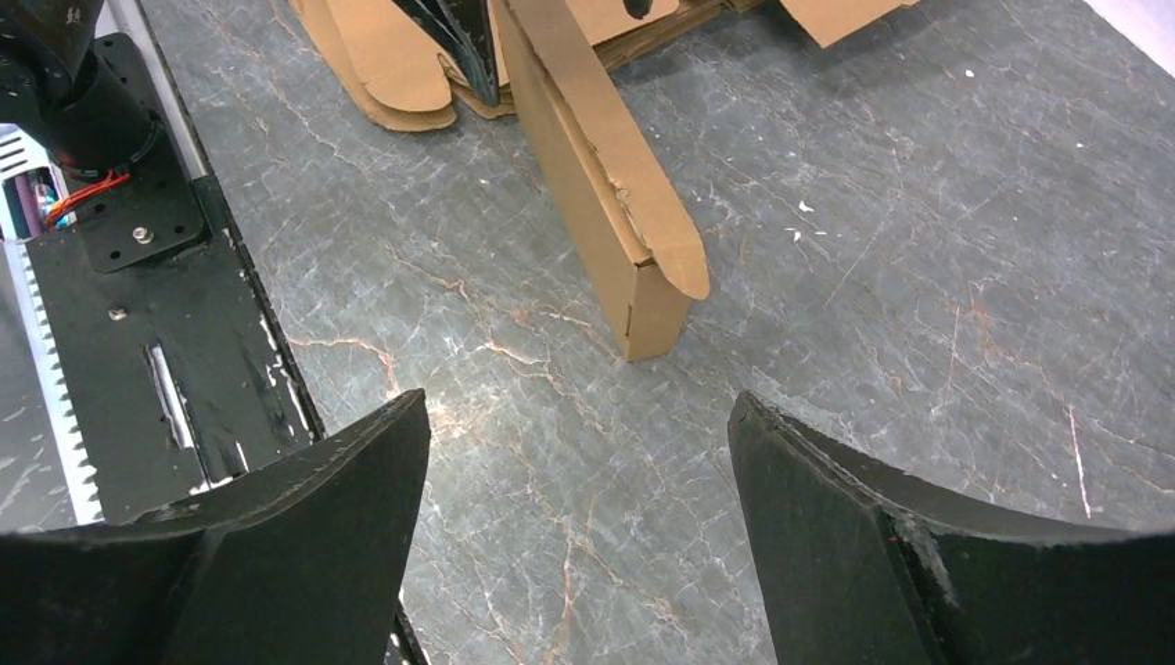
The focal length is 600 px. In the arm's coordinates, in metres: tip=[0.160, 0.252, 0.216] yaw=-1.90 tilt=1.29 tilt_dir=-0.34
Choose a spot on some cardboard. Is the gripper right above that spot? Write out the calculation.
Cardboard: pixel (629, 225)
Spot straight below the gripper: (566, 506)
Gap right in the picture ~ 0.023 m
Gap up in the picture ~ 0.099 m
Picture right, in the arm's axes = (cos(yaw), sin(yaw)) = (cos(-1.90), sin(-1.90)) = (-0.323, -0.946)
Picture up, in the arm's axes = (-sin(yaw), cos(yaw)) = (0.946, -0.323)
Move = gap right * picture right + gap up * picture up = 0.023 * (-0.323, -0.946) + 0.099 * (0.946, -0.323) = (0.086, -0.054) m
Goal = tip + move = (0.160, 0.252) + (0.086, -0.054) = (0.246, 0.198) m
Length of the move = sqrt(0.086**2 + (-0.054)**2) = 0.102 m
Lined up (within 0.02 m)? 0.102 >= 0.02, so no
